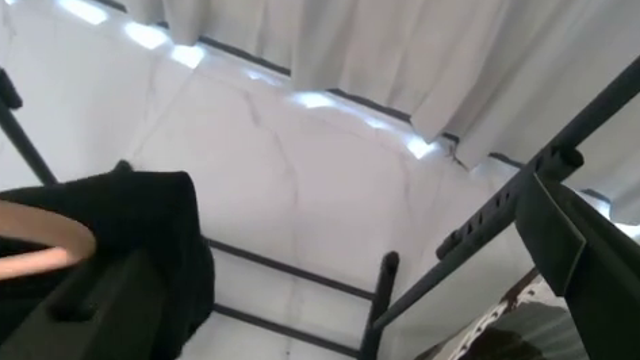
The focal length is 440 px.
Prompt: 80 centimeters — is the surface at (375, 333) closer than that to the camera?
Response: No

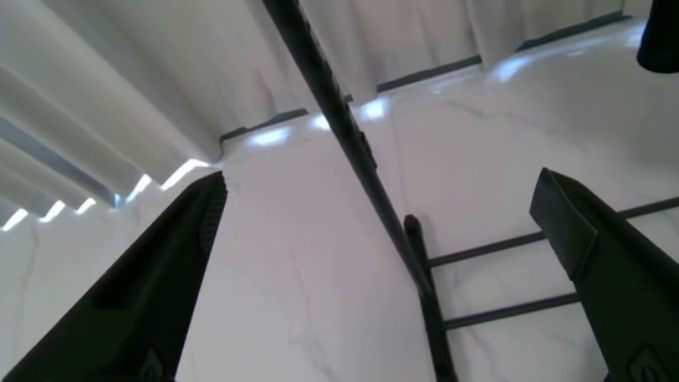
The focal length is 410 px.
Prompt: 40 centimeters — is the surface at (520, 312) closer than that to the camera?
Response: No

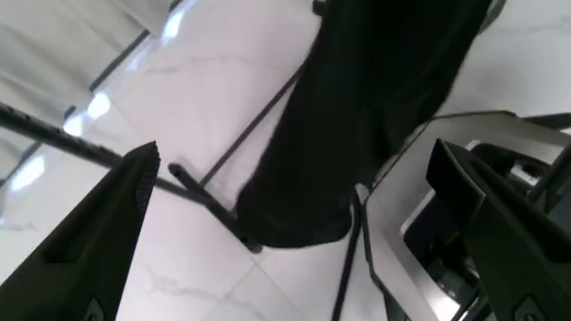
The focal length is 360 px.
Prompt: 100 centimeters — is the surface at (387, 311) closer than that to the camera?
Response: Yes

